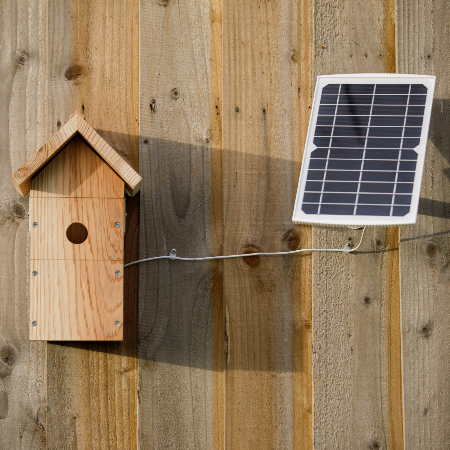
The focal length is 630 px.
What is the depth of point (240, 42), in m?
0.964
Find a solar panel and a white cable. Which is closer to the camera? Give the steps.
Solar panel: pixel (365, 150), depth: about 84.1 cm
White cable: pixel (256, 254), depth: about 94.1 cm
Compare the depths: 84.1 < 94.1
Answer: solar panel
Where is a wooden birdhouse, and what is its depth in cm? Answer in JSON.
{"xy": [76, 235], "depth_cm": 90.5}
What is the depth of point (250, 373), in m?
0.939
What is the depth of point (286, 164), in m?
0.958
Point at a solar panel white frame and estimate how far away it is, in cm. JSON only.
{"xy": [417, 149], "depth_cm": 82.3}
